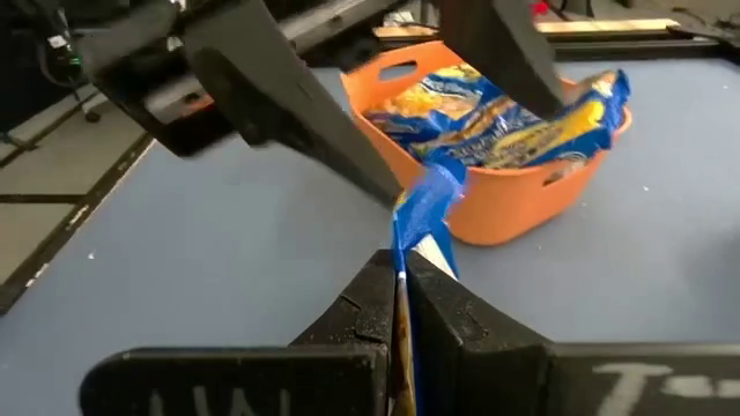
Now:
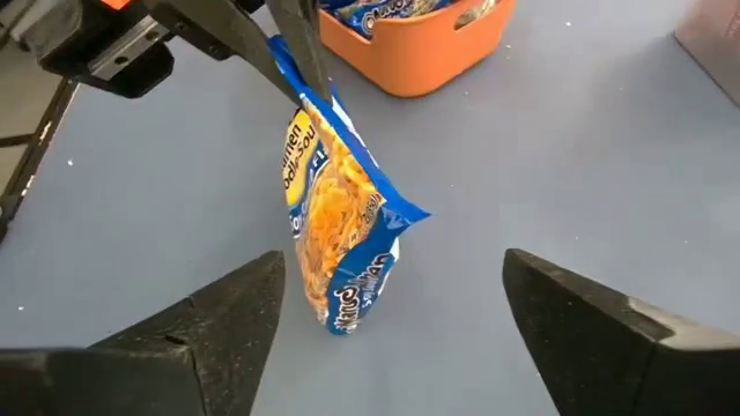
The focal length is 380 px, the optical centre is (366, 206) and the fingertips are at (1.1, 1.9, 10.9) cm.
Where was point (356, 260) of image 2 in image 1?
out of view
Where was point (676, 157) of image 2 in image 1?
out of view
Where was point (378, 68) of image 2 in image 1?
[457, 215]
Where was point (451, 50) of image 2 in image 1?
[534, 204]
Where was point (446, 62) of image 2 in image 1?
[526, 216]
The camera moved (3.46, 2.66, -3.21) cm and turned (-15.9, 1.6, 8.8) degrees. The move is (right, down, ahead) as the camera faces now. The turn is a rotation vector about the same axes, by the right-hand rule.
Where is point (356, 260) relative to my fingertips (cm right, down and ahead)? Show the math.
Same point in image 1: out of view, so can't triangulate
Depth ≈ 13.9 cm
Right of the camera = (x − centre x) × depth / focal length = (356 − 366) × 13.9 / 380 = -0.4 cm
Down from the camera = (y − centre y) × depth / focal length = (260 − 206) × 13.9 / 380 = 2.0 cm
Offset = (right, down, depth) − fingertips = (-0.4, 2.0, 13.9) − (1.1, 1.9, 10.9) = (-1.5, 0.1, 3.0) cm
If I closed now, would that point be between the fingertips? no
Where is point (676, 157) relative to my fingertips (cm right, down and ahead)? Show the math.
Same point in image 1: out of view, so can't triangulate
Depth ≈ 24.5 cm
Right of the camera ≈ 20.3 cm
Down from the camera ≈ -3.2 cm
Offset = (right, down, depth) − fingertips = (20.3, -3.2, 24.5) − (1.1, 1.9, 10.9) = (19.2, -5.1, 13.6) cm
If I closed now, would that point be between the fingertips? no
